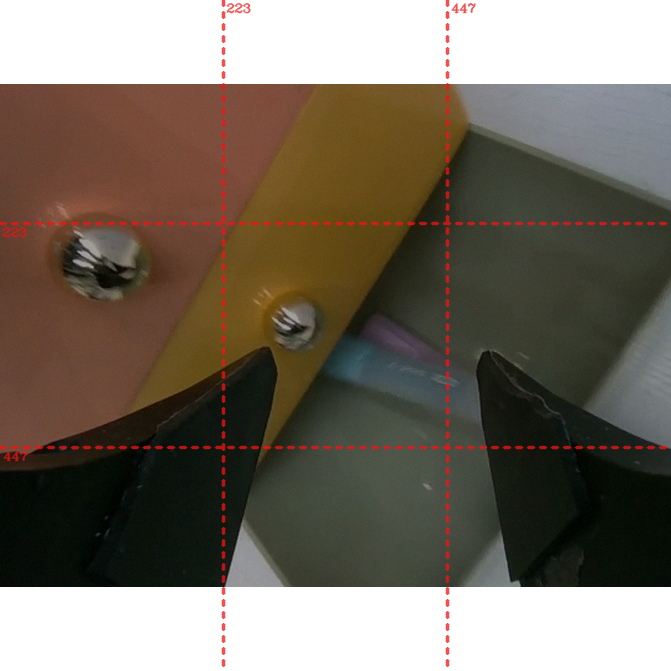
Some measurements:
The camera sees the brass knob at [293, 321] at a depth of 174 mm.
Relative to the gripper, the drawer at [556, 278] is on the right.
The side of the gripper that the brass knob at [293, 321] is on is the left.
